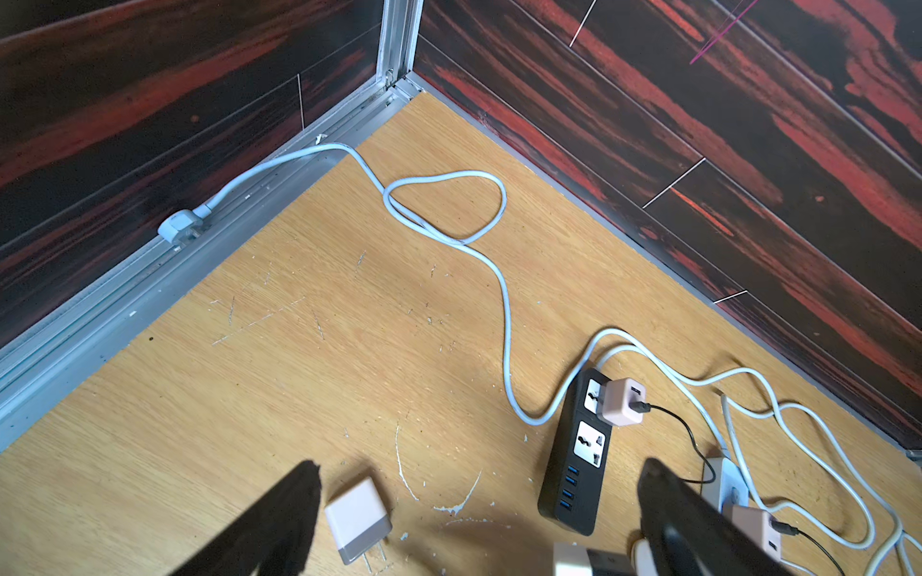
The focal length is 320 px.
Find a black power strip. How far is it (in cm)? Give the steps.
Location: (558, 498)
Edge pixels: (553, 444), (608, 454)
Size in the image = sqrt((608 - 553)**2 + (454 - 444)**2) = 56 px
Physical size ~ 5.9 cm
Depth = focal length * physical size / size in the image = 320 * 5.9 / 56 = 33.7 cm
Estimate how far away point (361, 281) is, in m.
0.363
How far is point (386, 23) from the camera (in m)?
0.441
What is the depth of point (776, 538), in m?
0.335
